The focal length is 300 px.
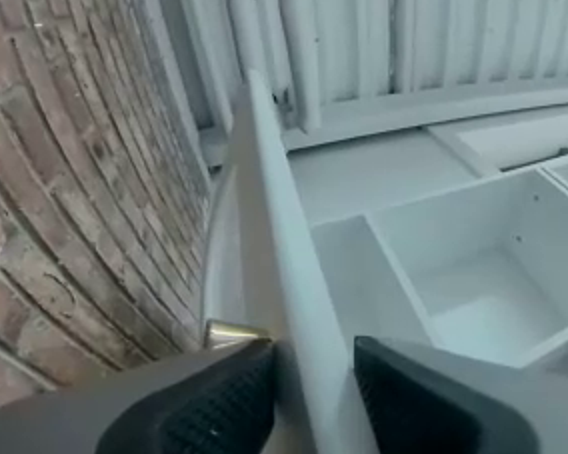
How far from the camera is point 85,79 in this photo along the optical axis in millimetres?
412

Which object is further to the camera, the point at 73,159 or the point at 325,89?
the point at 325,89

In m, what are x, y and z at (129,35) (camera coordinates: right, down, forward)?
(-0.369, -0.432, 0.587)

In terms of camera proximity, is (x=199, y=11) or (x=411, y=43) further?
(x=411, y=43)

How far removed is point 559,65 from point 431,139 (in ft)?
4.044

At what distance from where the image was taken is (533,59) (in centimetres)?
127.1

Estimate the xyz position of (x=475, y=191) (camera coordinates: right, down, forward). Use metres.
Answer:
(0.370, -0.066, 0.513)

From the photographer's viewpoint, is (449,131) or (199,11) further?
(449,131)

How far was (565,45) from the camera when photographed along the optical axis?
1212 mm

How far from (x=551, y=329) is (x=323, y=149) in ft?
3.564

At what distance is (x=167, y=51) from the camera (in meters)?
0.860

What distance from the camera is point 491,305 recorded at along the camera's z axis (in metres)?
0.564

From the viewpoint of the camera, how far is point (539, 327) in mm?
500

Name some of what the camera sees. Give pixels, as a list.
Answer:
- door (285, 279)

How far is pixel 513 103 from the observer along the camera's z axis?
1267 millimetres

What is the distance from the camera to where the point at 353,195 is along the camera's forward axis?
1069 mm

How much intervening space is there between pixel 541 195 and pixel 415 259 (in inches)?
12.15

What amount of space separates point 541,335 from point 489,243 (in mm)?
242
